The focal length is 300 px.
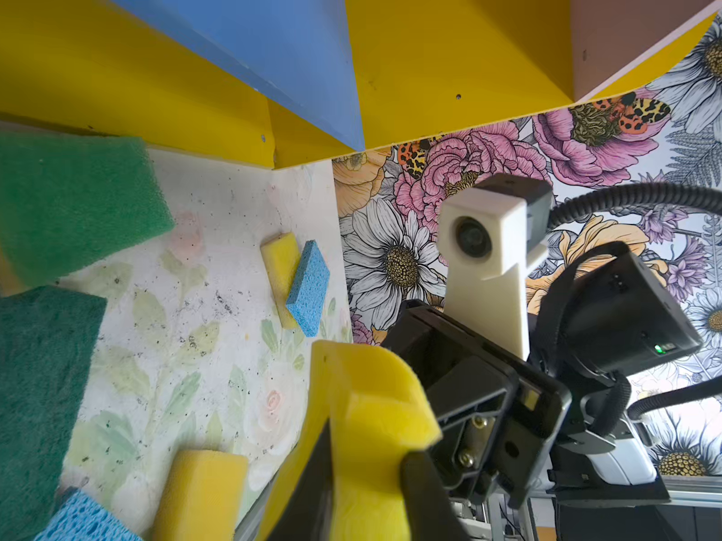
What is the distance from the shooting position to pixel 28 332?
16.8cm

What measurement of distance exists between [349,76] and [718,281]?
0.837m

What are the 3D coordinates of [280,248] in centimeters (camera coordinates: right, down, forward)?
(-11.1, -2.9, 42.0)

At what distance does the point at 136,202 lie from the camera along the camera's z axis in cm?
22.3

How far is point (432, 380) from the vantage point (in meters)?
0.177

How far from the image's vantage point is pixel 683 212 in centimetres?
61.5

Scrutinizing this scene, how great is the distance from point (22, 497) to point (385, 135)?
41.9 centimetres

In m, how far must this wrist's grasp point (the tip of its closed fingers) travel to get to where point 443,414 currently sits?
0.062

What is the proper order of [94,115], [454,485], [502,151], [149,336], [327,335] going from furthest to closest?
[502,151]
[327,335]
[149,336]
[94,115]
[454,485]

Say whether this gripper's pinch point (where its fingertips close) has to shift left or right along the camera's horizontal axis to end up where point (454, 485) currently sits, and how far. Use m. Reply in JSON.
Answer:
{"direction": "right", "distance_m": 0.045}

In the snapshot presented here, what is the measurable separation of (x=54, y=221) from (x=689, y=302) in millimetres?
986

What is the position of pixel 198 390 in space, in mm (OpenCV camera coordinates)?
(-151, 104, 292)

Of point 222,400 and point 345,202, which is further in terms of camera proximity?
point 345,202

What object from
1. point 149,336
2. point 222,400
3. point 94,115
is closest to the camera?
point 94,115

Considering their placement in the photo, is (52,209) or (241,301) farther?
(241,301)

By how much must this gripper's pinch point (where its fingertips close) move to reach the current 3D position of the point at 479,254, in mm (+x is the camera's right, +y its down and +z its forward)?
(51, -55, 40)

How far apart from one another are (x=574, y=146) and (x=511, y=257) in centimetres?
71.7

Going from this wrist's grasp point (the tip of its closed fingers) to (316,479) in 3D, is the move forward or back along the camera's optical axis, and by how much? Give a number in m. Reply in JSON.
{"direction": "back", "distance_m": 0.027}

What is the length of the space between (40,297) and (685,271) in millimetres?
979

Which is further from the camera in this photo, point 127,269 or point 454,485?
point 127,269

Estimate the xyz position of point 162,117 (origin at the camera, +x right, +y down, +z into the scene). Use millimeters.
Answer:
(-171, -124, 265)

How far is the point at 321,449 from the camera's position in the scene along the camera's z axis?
0.257 ft

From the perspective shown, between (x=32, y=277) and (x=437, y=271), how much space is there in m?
0.703

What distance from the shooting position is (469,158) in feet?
2.349

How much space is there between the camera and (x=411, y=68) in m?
0.376

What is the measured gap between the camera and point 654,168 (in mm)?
621

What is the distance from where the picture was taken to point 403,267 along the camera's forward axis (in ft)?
2.568
